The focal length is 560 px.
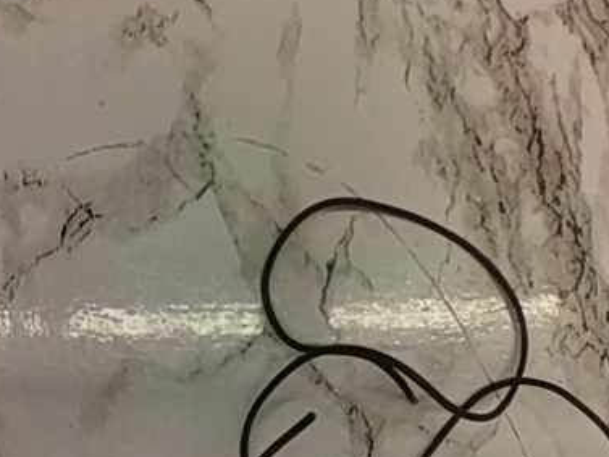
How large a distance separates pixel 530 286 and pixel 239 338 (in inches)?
3.09

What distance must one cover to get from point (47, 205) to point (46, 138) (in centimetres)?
2.0

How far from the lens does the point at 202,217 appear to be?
143 millimetres

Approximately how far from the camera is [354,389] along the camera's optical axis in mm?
137

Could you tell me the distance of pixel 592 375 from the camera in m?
0.14

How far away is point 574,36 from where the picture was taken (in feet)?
0.51

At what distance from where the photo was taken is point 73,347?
0.448 ft

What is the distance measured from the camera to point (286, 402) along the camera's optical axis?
0.446 feet

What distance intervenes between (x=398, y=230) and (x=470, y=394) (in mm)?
47

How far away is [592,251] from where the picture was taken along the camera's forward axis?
0.14 m

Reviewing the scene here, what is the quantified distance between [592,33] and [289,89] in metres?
0.10

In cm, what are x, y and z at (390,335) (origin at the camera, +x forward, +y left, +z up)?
(13.9, -2.2, -2.7)

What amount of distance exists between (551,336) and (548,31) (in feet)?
0.30

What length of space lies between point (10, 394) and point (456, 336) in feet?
0.40

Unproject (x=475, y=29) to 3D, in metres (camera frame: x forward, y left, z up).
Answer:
(0.154, -0.051, 0.059)

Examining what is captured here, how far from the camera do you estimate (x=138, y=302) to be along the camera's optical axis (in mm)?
139

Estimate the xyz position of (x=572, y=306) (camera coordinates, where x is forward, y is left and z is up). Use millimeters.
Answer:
(141, -74, -20)

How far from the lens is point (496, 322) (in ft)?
0.46
